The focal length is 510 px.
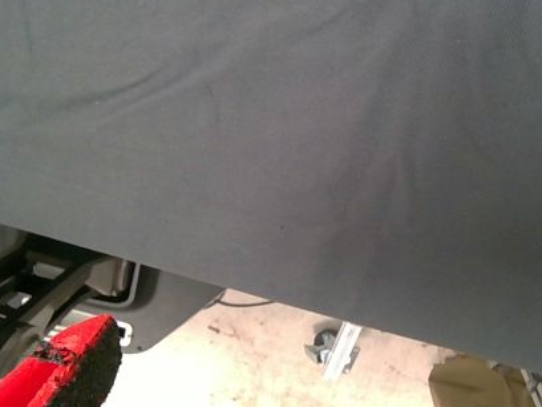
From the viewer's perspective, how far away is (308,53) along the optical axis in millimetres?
210

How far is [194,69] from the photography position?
0.219 m

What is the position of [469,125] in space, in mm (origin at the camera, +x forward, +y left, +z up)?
(215, -87, 34)

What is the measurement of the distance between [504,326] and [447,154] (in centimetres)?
10.4

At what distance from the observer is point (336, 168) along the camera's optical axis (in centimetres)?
23.2

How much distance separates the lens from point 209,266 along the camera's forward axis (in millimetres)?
264

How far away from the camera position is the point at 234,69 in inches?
8.53

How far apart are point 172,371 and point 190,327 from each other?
165 mm

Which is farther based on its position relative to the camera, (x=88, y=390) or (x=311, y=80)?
(x=311, y=80)

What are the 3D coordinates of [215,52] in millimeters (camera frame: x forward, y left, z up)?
(214, 23, 63)

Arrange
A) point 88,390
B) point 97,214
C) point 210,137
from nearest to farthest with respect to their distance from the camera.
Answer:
point 88,390
point 210,137
point 97,214

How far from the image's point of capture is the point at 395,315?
26.4 centimetres

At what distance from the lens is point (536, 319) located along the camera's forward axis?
255mm

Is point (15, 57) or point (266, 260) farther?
point (266, 260)

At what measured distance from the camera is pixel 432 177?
22.8 cm

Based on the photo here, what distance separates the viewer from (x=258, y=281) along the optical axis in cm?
26.5

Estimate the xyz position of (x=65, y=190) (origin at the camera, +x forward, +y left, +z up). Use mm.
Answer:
(252, 97, 6)

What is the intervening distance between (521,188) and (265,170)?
0.118m

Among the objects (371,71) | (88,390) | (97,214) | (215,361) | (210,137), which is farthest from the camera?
(215,361)

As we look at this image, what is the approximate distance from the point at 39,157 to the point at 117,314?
800 mm

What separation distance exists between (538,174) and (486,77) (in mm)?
53

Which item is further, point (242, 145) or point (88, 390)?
point (242, 145)

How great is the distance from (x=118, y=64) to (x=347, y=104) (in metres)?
0.099
